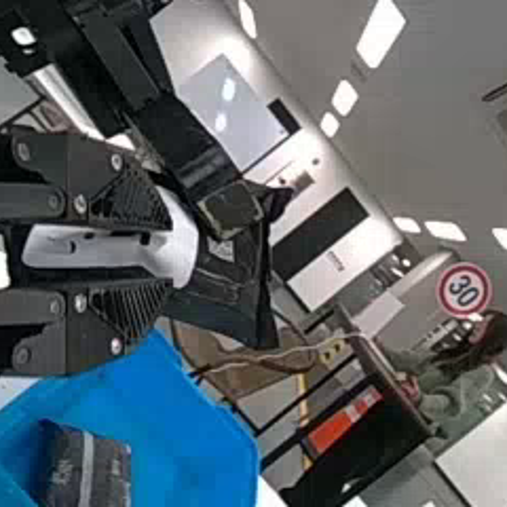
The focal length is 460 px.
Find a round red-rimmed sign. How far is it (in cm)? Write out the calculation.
Pixel: (465, 284)
Endpoints: (438, 289), (491, 289)
Size in pixels = 491 - 438 = 53 px
Real size: about 42.8 cm
Distance from the camera = focal length * real size / size in pixels = 460 * 42.8 / 53 = 371.5 cm
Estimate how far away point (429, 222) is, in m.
6.669
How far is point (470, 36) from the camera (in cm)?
306.9
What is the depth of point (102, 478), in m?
0.368
